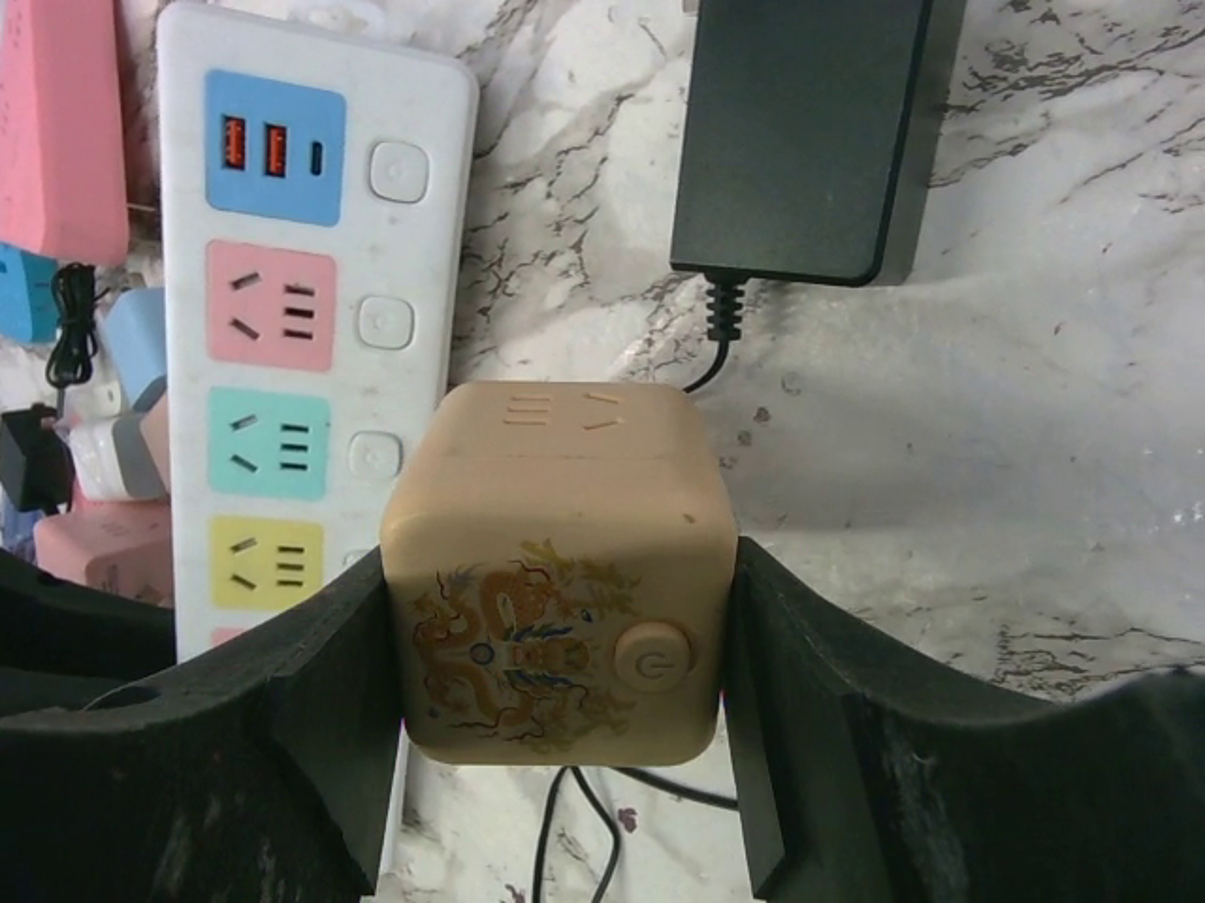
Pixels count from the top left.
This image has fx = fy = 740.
Say the long white power strip is blown rightward. Does it drift toward the middle or the edge of the image? -> The middle
Suppose the planner flips the frame vertically. Which side, left or right, holds the long white power strip? -> Left
If pixel size alone were used to judge real size, would that method underestimate or overestimate the long white power strip relative to the beige cube plug? -> Underestimate
